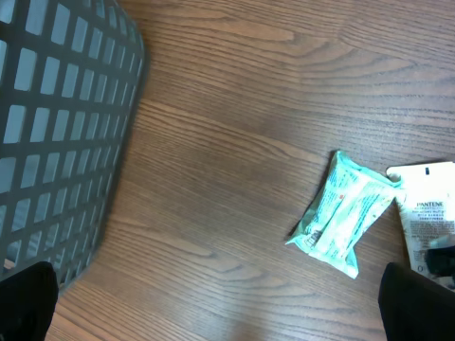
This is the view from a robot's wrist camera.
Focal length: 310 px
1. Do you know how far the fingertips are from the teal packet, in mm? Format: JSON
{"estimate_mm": 292}
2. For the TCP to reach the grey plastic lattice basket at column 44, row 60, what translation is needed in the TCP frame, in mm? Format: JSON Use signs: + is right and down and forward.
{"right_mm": -113, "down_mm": -49, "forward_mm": 147}
